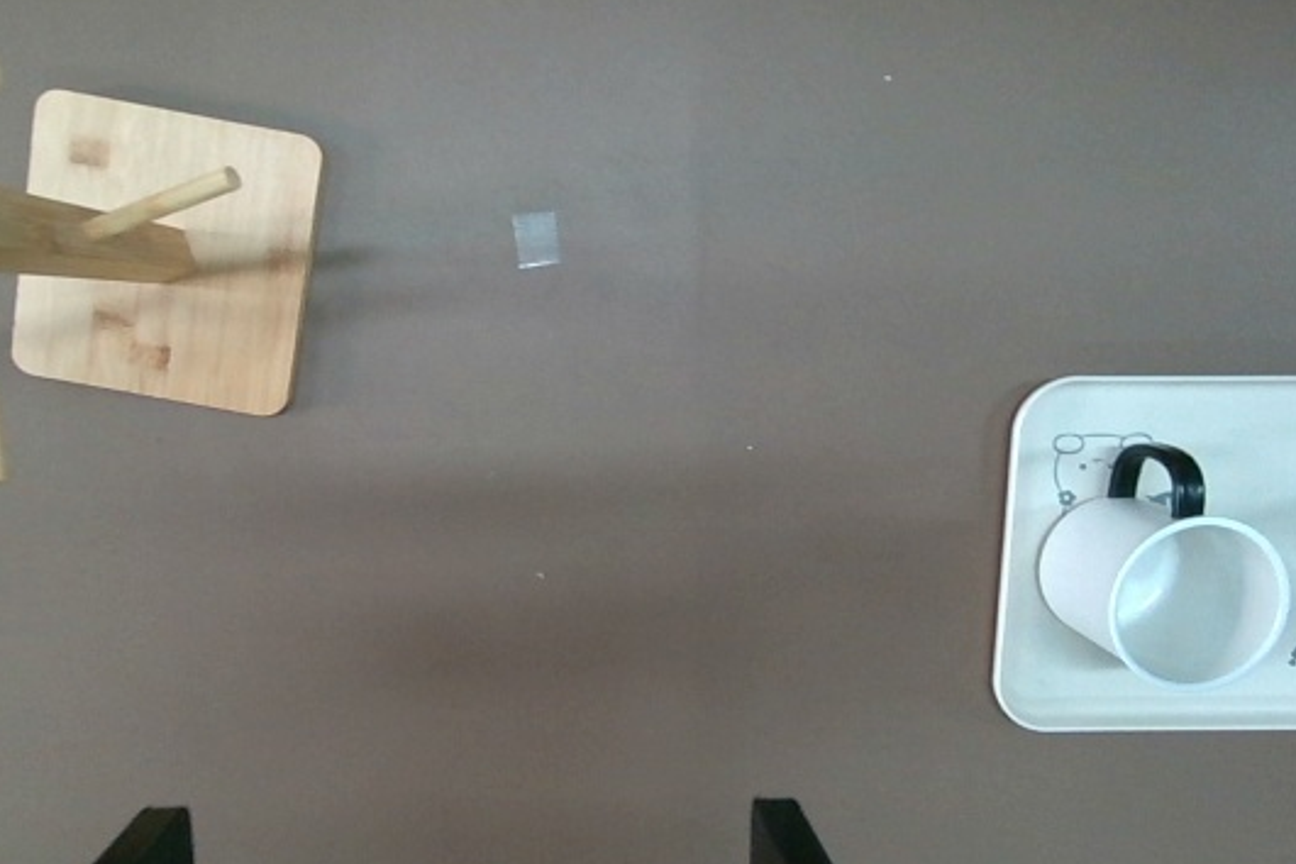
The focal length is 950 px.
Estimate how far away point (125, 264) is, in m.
0.451
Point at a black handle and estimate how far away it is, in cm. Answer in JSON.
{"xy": [1182, 469], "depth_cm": 50.3}
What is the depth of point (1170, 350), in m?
0.553
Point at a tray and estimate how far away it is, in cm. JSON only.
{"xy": [1243, 430], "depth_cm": 55.9}
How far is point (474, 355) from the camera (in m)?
0.551
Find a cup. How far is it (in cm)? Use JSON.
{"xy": [1177, 589], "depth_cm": 57.5}
